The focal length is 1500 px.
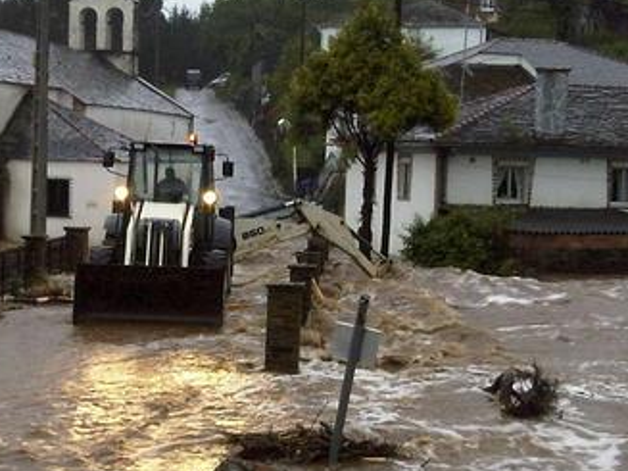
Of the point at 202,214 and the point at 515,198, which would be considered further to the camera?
the point at 515,198

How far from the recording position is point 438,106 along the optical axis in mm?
36481

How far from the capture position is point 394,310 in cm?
2747

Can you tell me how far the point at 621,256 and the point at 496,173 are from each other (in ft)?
13.9

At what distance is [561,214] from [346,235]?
234 inches

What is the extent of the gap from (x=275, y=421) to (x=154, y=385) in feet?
8.78

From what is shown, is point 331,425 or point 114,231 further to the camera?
point 114,231

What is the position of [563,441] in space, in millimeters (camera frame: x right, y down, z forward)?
(2517, 2076, 15261)

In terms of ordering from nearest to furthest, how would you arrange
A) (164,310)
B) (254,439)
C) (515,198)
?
(254,439), (164,310), (515,198)

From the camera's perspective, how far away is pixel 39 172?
102 feet

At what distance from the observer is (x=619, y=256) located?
36.1 meters

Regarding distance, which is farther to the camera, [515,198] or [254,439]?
[515,198]

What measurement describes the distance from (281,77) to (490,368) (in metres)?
57.6

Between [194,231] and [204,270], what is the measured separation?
8.22ft

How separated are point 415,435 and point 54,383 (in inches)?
187

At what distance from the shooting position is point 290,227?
42.0m

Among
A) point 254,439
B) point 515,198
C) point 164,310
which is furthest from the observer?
point 515,198

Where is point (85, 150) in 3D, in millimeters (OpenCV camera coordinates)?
(-6778, -2508, 44616)

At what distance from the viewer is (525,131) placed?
127ft

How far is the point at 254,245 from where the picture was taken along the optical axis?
1547 inches

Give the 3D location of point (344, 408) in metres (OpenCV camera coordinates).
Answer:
(0.27, 1.50, 13.00)

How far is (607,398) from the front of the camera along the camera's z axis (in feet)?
59.0

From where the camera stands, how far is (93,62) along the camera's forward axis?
189ft
